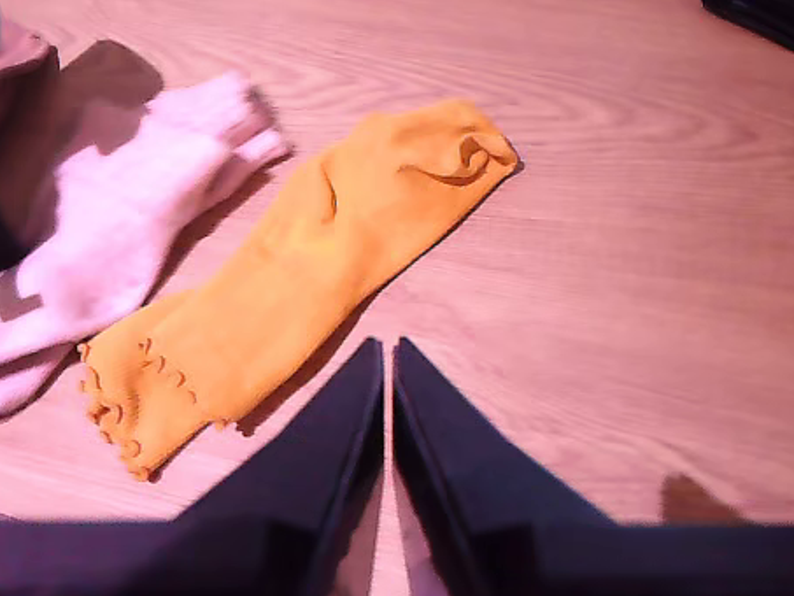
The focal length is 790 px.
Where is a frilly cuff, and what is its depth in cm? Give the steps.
Location: (162, 409)
Endpoints: (98, 427), (175, 366)
Span in pixels = √((175 - 98)² + (427 - 366)²) = 98 px
True span ≈ 4.9 cm
Depth = focal length · true span / span in pixels = 790 · 4.9 / 98 = 39.5 cm
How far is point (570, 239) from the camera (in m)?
0.424
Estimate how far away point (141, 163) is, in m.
0.437
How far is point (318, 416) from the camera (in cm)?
10.1
